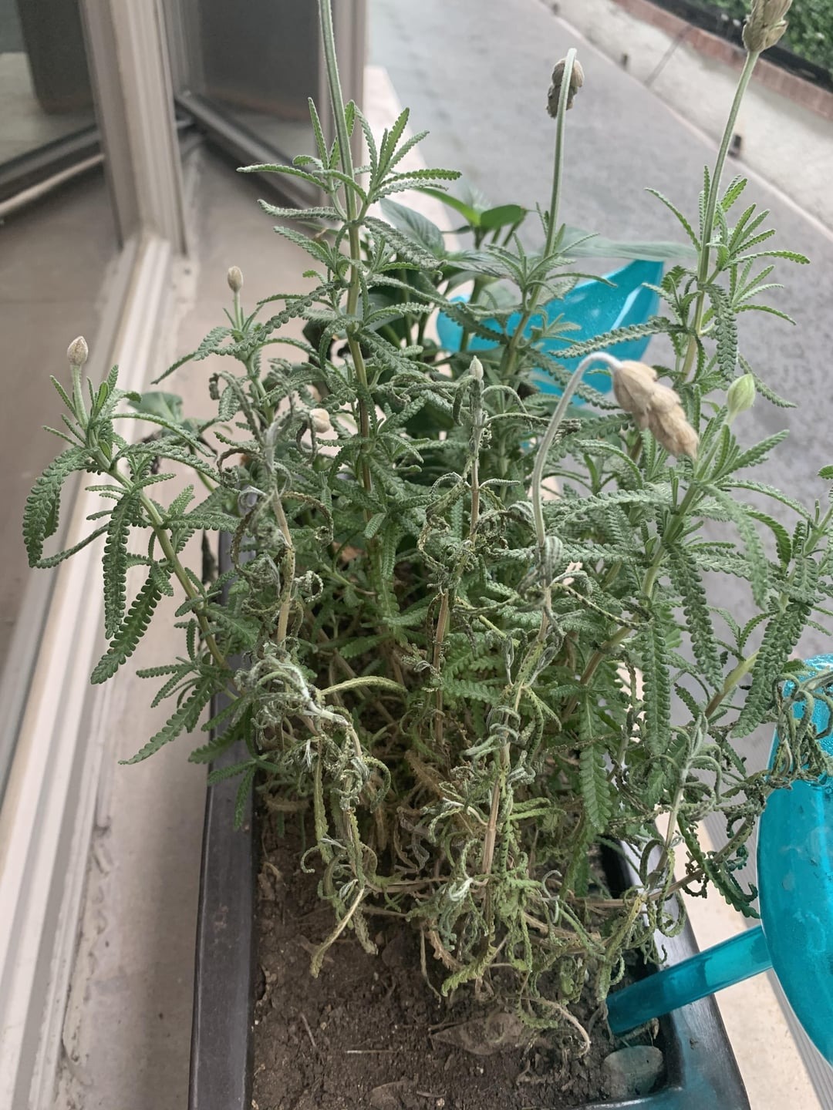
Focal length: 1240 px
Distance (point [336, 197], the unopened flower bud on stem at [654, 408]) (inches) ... 6.8
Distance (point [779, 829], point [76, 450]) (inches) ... 10.0
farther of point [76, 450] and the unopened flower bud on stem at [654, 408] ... point [76, 450]
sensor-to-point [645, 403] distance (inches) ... 11.5
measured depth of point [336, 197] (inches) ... 16.5
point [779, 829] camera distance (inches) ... 15.7
